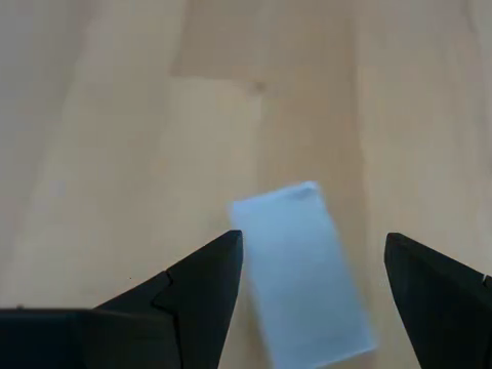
[request] In the gripper's own frame, what is the left/right and up/down move toward the pale-blue rectangle seen at (303,277)?
[reply] left 0.1 inches, down 0.5 inches
[request] From where this photo was taken, how far away is the pale-blue rectangle seen at (303,277)?
[reply] 4.5 inches
